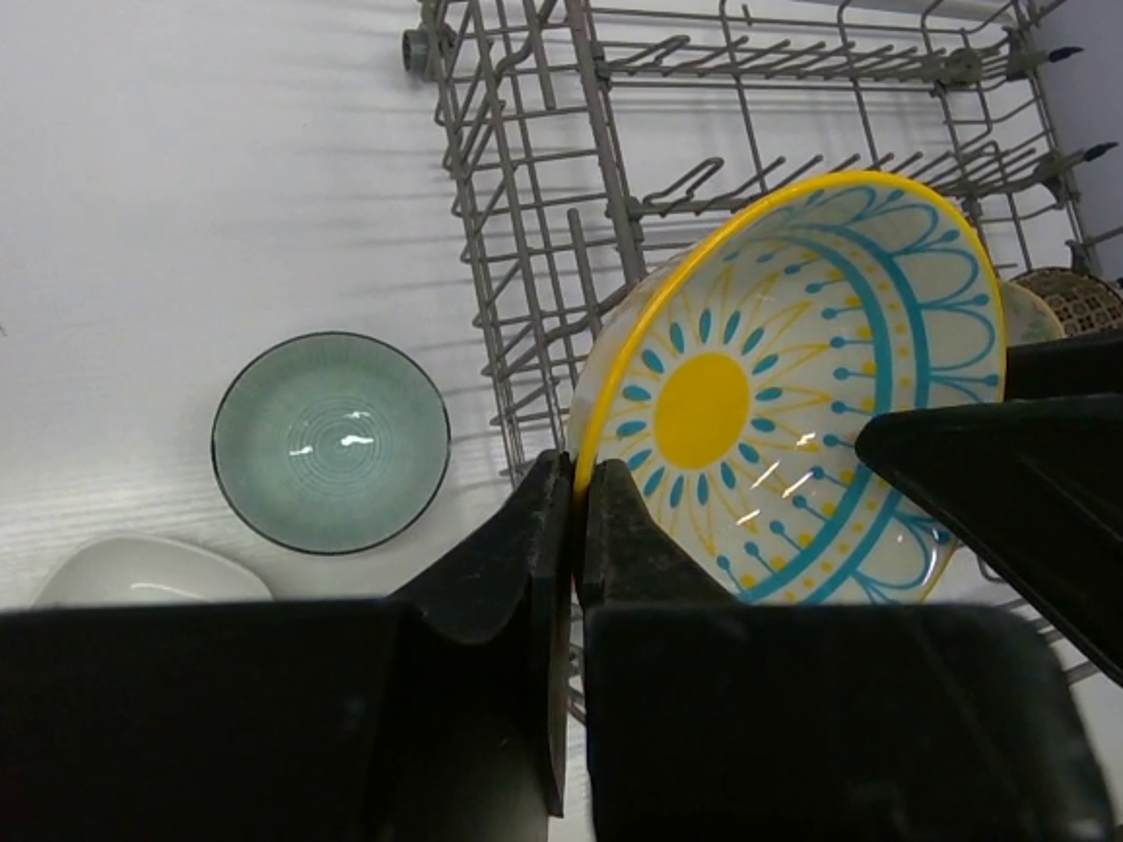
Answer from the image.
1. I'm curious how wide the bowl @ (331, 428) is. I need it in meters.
Approx. 0.112 meters.
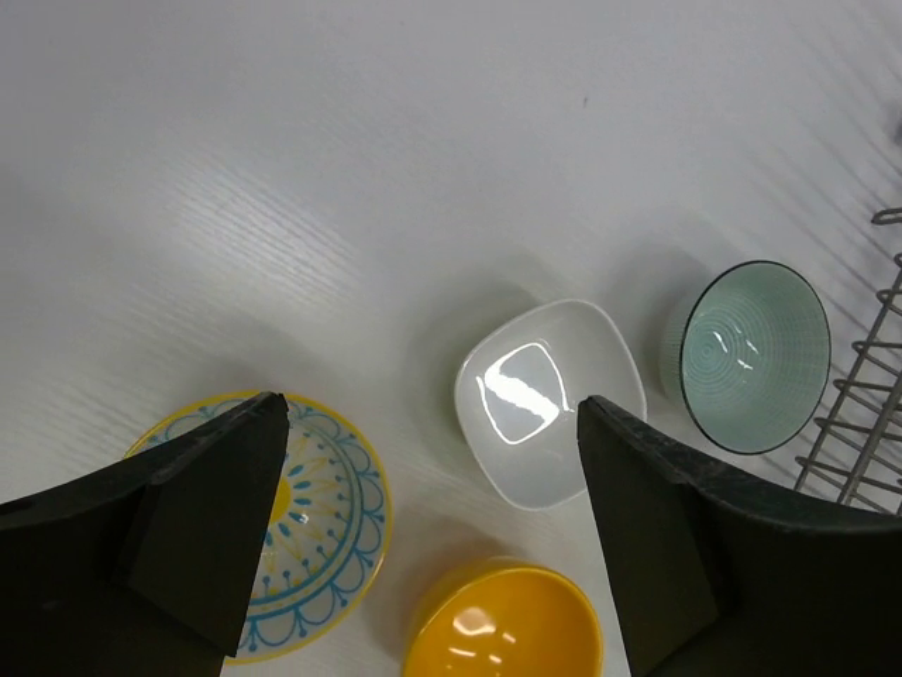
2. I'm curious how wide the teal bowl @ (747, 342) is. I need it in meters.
Approx. 0.101 meters.
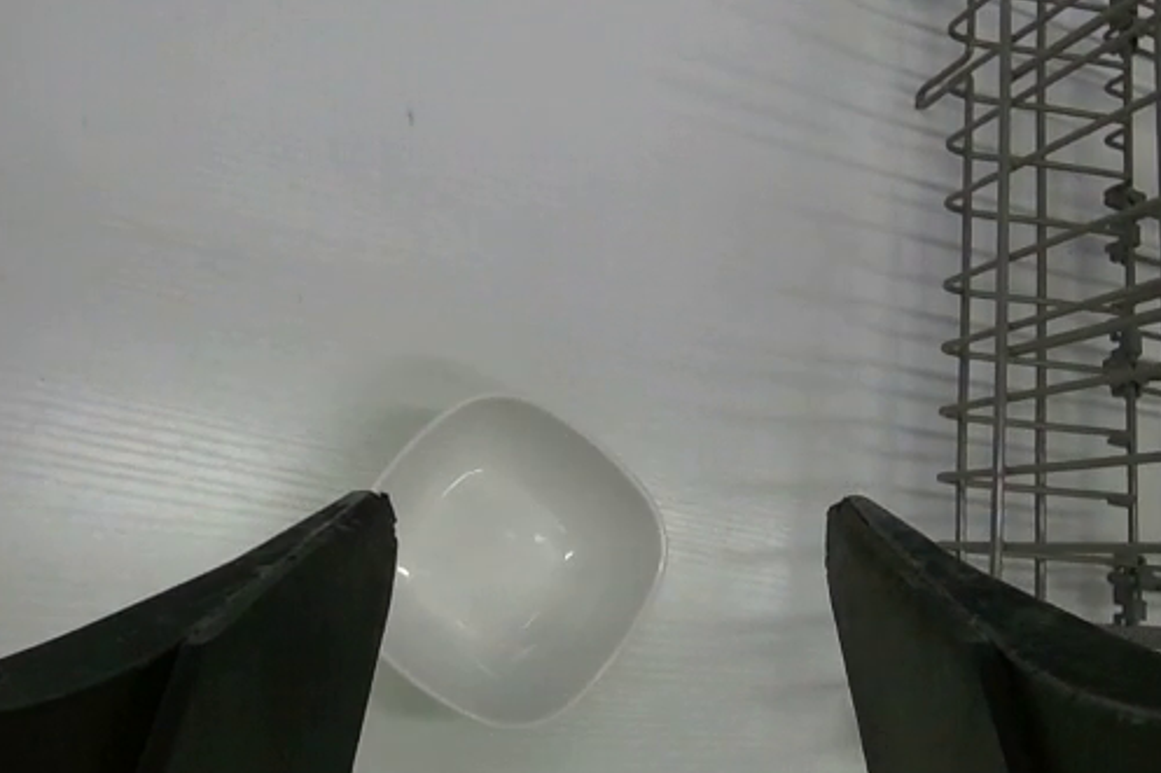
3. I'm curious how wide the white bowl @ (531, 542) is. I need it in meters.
Approx. 0.104 meters.
